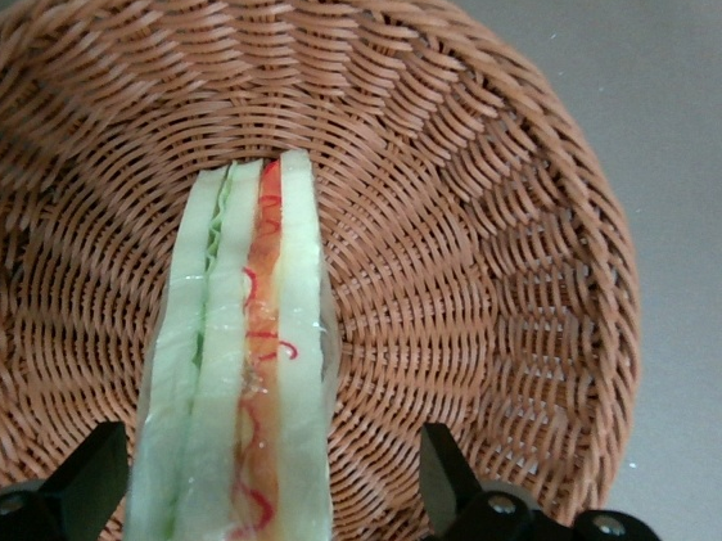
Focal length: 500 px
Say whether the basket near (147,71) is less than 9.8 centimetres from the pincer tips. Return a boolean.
false
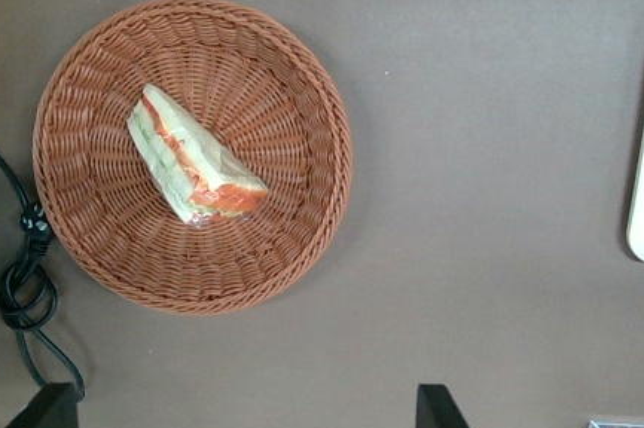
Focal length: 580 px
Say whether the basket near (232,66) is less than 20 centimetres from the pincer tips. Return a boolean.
false
